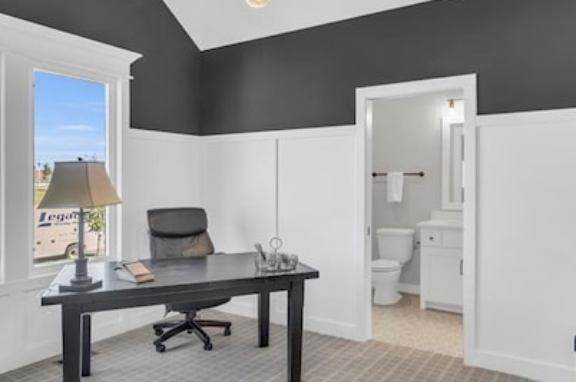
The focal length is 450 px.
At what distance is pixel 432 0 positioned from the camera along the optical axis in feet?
11.1

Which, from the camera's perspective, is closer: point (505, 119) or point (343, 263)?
point (505, 119)

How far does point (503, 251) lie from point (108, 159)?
3.32m

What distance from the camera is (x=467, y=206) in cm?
324

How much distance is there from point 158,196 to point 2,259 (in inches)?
56.7

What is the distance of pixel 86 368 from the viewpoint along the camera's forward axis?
127 inches

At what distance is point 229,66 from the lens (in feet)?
15.3

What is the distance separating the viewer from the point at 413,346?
365 centimetres

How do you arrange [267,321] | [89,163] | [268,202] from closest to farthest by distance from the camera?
[89,163]
[267,321]
[268,202]

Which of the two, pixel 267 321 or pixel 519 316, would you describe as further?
pixel 267 321

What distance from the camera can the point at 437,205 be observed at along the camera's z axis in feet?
16.7

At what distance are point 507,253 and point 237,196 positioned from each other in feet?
8.57

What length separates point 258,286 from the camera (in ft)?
9.41

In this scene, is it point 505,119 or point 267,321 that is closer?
point 505,119

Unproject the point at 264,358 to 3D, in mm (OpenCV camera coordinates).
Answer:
(-171, 1281, 3483)

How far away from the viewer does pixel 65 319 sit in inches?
98.1

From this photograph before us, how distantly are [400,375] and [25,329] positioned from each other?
2724 millimetres

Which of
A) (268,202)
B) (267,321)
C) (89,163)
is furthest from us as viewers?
(268,202)

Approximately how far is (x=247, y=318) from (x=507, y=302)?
2451mm

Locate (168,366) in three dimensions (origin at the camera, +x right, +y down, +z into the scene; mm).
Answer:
(-857, 1276, 3352)

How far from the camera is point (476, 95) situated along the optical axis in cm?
320

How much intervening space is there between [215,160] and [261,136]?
659 mm

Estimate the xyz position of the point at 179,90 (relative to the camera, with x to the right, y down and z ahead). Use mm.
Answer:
(-1099, -1035, 4695)
